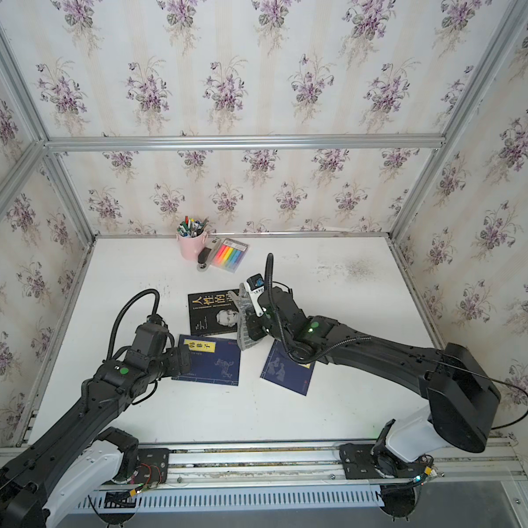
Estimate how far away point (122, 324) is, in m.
0.63
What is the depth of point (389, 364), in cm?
49.9
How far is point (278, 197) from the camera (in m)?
1.18
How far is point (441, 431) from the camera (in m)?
0.47
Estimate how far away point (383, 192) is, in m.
1.14
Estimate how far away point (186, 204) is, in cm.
118.3
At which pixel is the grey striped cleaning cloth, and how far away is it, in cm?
(240, 299), 83.6 cm
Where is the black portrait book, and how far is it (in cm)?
(210, 312), 100.8 cm
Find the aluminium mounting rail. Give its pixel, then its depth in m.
(236, 466), 0.763 m
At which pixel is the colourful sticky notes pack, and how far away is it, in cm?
(228, 257), 115.8 cm
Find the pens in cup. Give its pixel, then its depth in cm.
(191, 227), 112.4 cm
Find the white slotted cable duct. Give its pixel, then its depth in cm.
(368, 494), 71.7 cm
